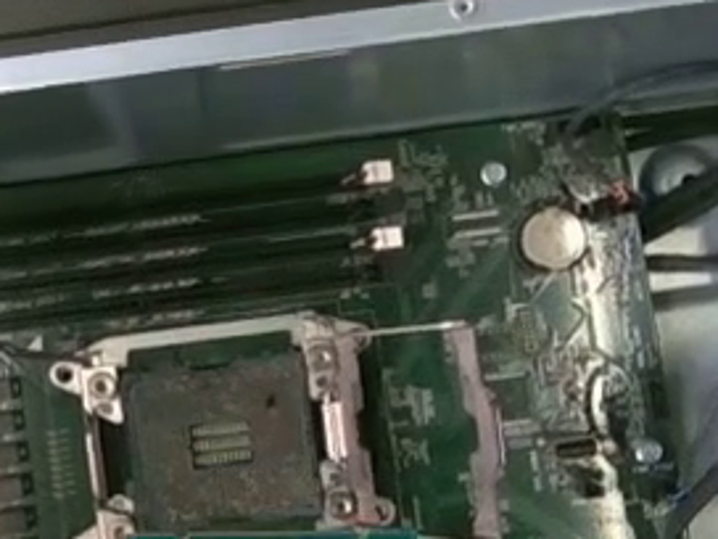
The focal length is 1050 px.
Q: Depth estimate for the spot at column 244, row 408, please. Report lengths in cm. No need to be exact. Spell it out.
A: Thirty-three centimetres.
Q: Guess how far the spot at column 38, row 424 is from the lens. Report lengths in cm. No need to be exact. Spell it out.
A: Thirty-two centimetres.
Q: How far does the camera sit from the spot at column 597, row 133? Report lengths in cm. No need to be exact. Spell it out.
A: Thirty-five centimetres.
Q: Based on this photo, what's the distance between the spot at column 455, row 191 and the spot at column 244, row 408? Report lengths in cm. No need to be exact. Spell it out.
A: Ten centimetres.
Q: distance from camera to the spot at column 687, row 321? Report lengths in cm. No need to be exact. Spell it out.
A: Thirty-seven centimetres.
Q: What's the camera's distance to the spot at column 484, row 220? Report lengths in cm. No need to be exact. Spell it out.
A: Thirty-five centimetres.
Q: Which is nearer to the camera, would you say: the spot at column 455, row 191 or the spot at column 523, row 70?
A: The spot at column 523, row 70.
